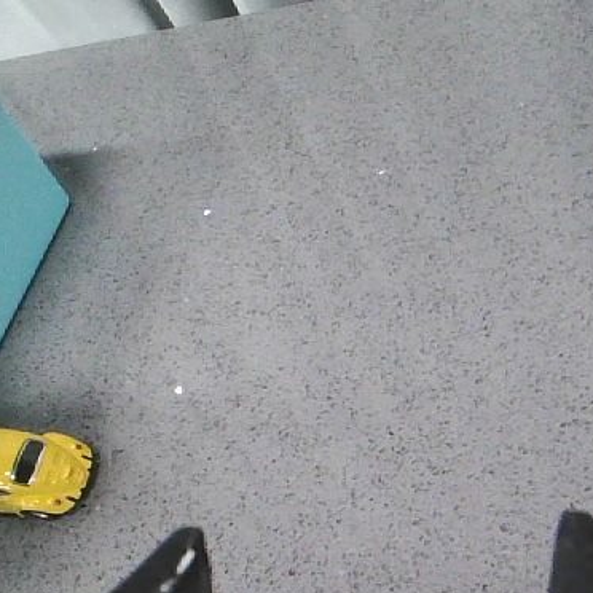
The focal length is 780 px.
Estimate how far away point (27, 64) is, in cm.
71.4
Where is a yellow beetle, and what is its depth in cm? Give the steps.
Location: (3, 471)
Edges: (5, 514), (8, 430)
Size in pixels = sqrt((8 - 5)^2 + (514 - 430)^2) = 84 px
Real size ≈ 4.6 cm
Depth = focal length * real size / size in pixels = 780 * 4.6 / 84 = 42.7 cm
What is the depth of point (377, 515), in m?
0.382
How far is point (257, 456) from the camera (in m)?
0.422
